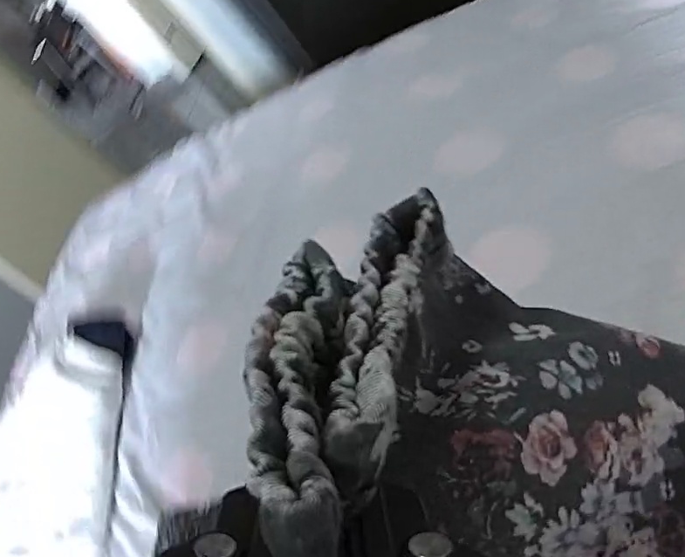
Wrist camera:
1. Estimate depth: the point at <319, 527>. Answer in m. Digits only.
0.080
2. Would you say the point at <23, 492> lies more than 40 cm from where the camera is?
Yes.
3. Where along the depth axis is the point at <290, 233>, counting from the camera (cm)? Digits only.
59.2
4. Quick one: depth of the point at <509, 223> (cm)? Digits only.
42.7
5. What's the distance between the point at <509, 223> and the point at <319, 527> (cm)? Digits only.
38.3
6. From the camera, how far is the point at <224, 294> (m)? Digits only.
0.595
